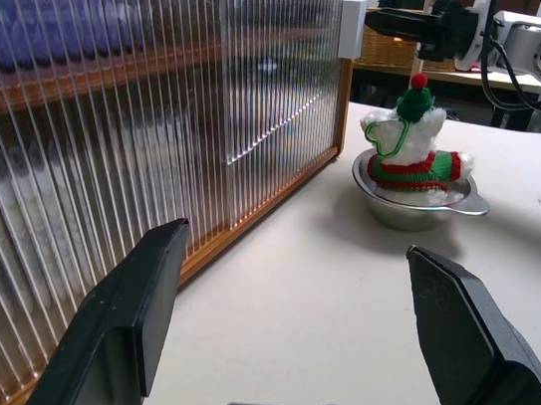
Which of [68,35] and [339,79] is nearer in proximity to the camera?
[68,35]

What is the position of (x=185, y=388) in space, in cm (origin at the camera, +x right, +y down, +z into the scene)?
(-5.2, 11.5, 23.6)

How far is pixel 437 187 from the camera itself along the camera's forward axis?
374 millimetres

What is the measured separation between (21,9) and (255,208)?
0.239 m

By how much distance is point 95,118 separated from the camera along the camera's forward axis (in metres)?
0.205

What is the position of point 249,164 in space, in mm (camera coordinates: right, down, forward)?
(-18, -33, 342)

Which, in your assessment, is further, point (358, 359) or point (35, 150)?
point (358, 359)

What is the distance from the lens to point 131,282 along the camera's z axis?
0.075m

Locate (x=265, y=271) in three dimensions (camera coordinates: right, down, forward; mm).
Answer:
(-4, 58, 330)

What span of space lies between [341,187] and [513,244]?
0.185 metres

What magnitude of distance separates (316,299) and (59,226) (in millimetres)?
186

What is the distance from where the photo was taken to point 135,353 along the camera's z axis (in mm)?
68

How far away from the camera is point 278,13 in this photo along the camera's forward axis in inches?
12.42

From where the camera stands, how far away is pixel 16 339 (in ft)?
0.653

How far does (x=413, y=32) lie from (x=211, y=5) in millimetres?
237

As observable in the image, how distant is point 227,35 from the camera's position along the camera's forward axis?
27.3 centimetres

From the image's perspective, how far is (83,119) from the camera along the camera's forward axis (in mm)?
199

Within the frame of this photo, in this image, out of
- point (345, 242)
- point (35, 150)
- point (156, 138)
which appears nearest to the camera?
point (35, 150)

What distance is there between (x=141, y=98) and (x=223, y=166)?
9.6 centimetres

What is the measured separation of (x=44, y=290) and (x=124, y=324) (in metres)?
0.170

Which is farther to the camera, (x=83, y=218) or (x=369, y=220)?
(x=369, y=220)

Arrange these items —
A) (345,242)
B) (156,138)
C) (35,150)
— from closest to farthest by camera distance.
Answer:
(35,150) → (156,138) → (345,242)

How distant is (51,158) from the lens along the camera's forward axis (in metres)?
0.190
